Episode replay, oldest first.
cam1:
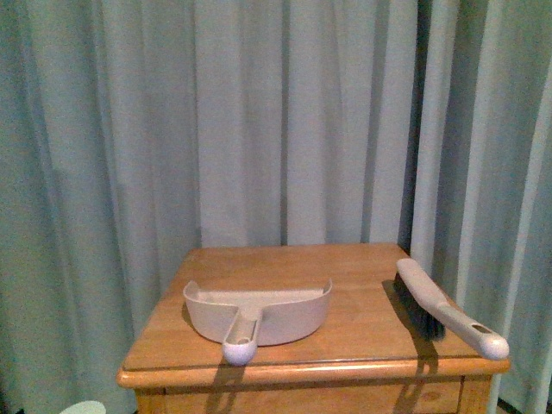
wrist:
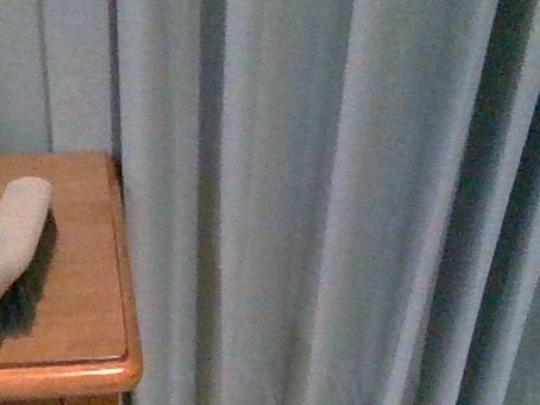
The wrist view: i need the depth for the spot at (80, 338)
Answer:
0.422 m.
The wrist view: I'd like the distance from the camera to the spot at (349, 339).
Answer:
1.000 m.
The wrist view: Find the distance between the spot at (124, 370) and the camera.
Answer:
0.408 m.
